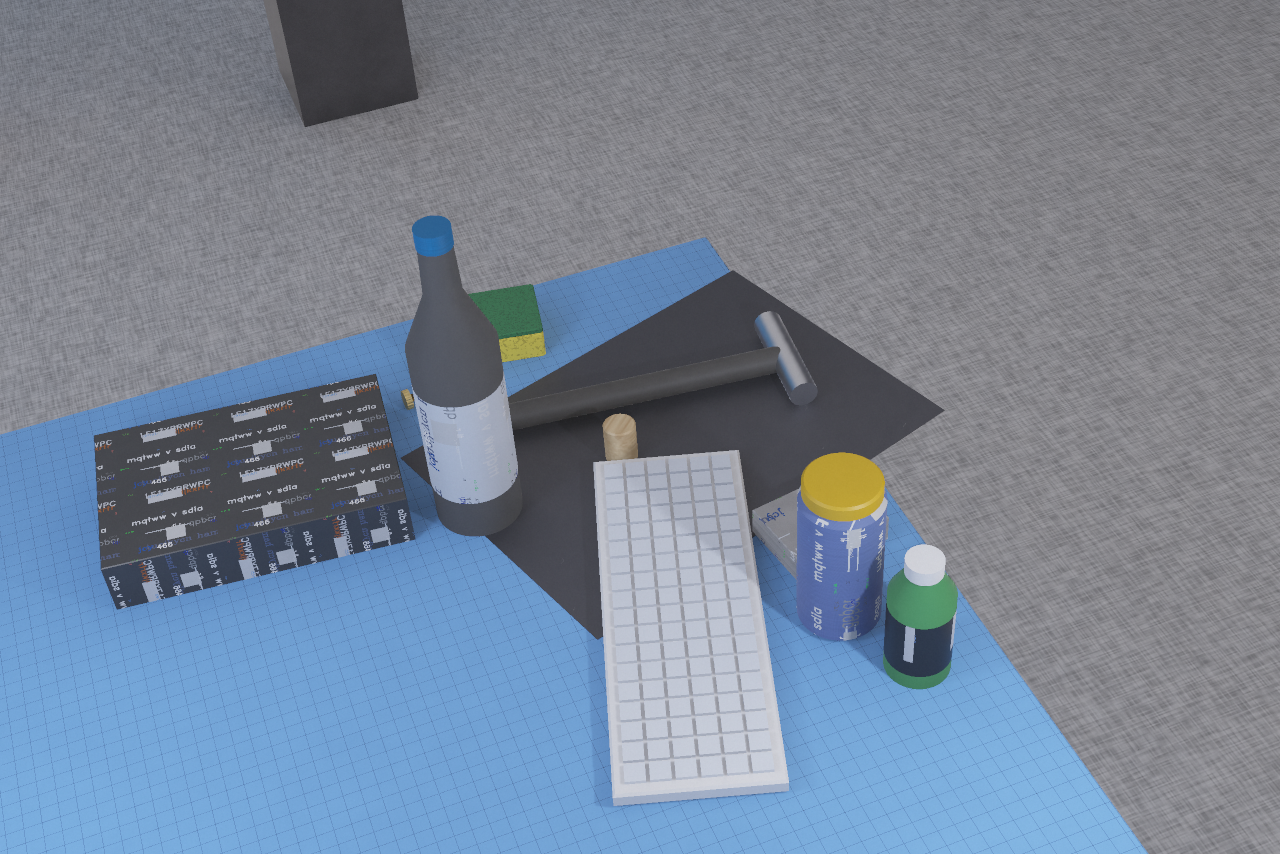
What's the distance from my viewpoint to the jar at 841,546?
1.28 m.

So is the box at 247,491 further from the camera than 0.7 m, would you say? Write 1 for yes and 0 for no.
1

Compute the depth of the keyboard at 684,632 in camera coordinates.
1.36 m.

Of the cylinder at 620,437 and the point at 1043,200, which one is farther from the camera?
The point at 1043,200.

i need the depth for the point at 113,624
1.42 m.

